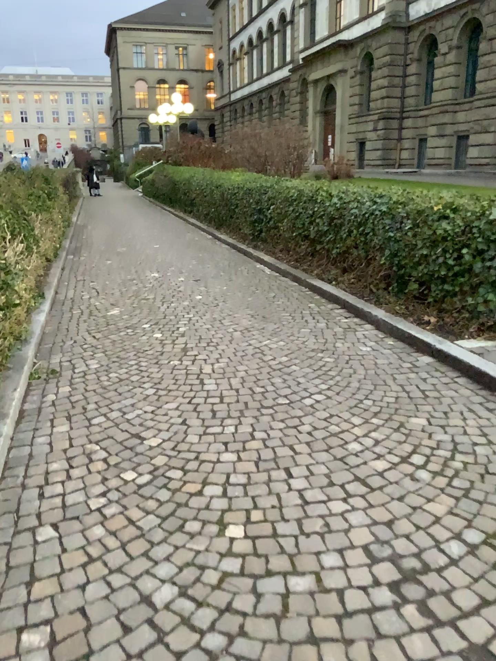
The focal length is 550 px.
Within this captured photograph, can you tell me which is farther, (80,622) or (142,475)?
(142,475)

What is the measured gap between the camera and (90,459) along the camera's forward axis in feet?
9.33

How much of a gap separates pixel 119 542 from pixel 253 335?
8.79 feet

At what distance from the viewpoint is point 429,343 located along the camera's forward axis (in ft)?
14.3

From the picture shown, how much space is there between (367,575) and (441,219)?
365 cm

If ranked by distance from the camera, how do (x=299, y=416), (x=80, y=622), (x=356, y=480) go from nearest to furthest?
1. (x=80, y=622)
2. (x=356, y=480)
3. (x=299, y=416)

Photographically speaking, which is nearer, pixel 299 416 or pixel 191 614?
pixel 191 614

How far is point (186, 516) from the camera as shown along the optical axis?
2355 mm

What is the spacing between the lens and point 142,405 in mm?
3465

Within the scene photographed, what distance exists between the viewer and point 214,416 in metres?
3.31

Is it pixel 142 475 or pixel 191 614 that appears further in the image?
pixel 142 475

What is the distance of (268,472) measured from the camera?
8.81ft

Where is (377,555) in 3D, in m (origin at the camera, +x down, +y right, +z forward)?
(0.89, 0.50, 2.10)

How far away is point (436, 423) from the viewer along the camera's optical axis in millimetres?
3154

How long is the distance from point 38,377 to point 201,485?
1905mm

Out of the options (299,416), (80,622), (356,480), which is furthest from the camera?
(299,416)

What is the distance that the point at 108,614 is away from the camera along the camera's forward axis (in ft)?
6.06

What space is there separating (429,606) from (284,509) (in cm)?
72

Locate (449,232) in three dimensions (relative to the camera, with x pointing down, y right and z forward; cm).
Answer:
(-77, 172, 464)

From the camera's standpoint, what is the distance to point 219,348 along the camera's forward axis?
442 cm

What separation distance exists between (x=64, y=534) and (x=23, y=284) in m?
3.20

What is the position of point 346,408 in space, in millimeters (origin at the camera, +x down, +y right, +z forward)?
(524, 613, 3375)

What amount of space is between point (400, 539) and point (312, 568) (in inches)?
15.8
